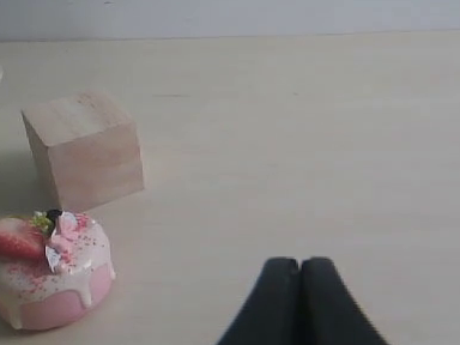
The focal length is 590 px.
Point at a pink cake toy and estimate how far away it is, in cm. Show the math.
Location: (47, 262)
Edges: (37, 212), (56, 327)
Size in pixels = sqrt((56 - 37)^2 + (327 - 212)^2) = 117 px
Physical size ≈ 6.3 cm
Depth = focal length * physical size / size in pixels = 590 * 6.3 / 117 = 31.8 cm
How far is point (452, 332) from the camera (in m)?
0.329
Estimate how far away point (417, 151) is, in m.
0.486
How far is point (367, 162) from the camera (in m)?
0.472
